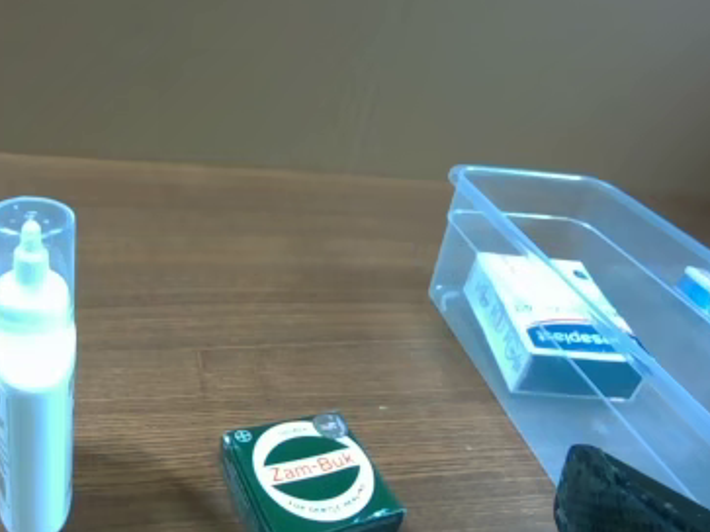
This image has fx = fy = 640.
- point <536, 292> z-depth: 38 cm
- direct distance point <501, 290>–point <536, 292>: 2 cm
- point <83, 32> camera depth: 51 cm
- foreground pick, point <599, 251> vs point <673, 104>: Point <599, 251>
- Euclidean distance point <599, 251> to point <370, 16>: 29 cm
- line length point <693, 212> to point <673, 104>: 13 cm
